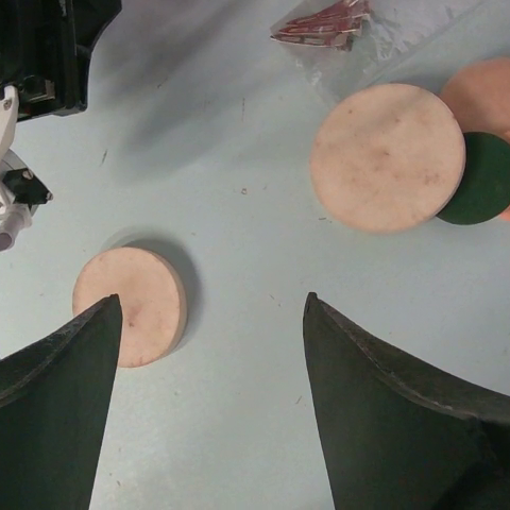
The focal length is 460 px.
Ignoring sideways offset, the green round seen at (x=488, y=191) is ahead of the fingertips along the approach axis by 104 millimeters.
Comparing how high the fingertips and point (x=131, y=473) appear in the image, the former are higher.
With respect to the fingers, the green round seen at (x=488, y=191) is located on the right.
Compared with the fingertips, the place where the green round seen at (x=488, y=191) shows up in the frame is higher.
